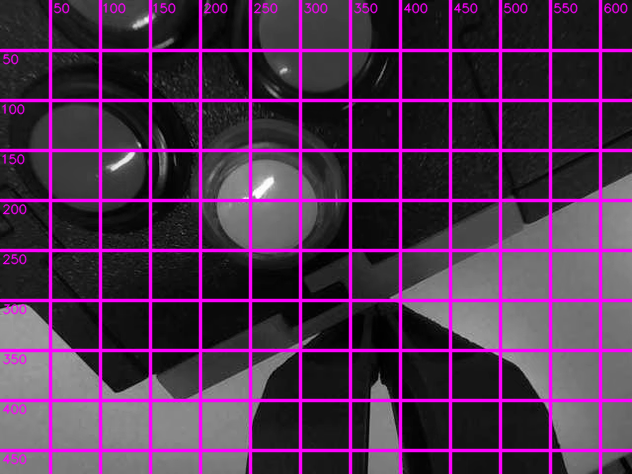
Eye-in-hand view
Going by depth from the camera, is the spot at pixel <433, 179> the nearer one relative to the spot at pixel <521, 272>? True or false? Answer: True
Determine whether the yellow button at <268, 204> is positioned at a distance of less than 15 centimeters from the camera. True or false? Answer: True
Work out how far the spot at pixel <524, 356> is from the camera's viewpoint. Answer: 22.4 centimeters
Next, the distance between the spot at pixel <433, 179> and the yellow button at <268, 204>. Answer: 3.8 centimeters
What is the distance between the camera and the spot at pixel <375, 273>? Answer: 10.3 centimeters
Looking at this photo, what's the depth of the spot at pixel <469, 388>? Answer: 7.7 centimeters
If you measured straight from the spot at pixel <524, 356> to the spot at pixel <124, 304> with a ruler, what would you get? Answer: 20.6 centimeters
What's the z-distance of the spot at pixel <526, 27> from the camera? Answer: 8.6 centimeters
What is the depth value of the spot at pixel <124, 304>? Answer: 10.1 centimeters
